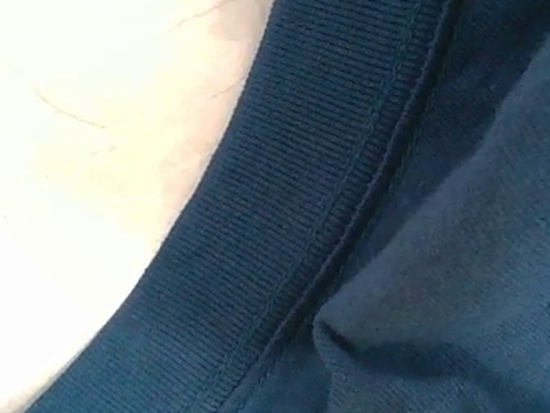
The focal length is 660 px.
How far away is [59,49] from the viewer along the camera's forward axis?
3.94 inches

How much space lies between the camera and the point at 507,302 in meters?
0.091

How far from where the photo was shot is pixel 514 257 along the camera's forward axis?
0.087 m

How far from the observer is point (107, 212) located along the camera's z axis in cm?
10.6

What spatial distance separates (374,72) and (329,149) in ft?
0.043

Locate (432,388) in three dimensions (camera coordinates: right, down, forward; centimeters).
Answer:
(2.5, 2.9, 9.9)

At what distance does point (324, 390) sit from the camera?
10.9cm

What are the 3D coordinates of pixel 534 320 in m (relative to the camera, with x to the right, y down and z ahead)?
(0.038, 0.017, 0.091)

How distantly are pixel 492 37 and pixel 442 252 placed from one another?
0.106 feet

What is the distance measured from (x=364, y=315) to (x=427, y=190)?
0.021 meters

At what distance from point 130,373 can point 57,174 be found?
3.4 cm

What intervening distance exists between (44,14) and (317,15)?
0.128ft

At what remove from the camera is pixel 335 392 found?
101 mm

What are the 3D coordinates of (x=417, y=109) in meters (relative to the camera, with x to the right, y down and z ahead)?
(0.021, -0.015, 0.096)

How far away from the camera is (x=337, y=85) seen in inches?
3.78

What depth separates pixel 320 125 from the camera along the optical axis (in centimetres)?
9.8

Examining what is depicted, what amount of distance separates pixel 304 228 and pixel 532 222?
3.4cm

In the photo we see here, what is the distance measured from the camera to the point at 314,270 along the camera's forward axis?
0.103 m
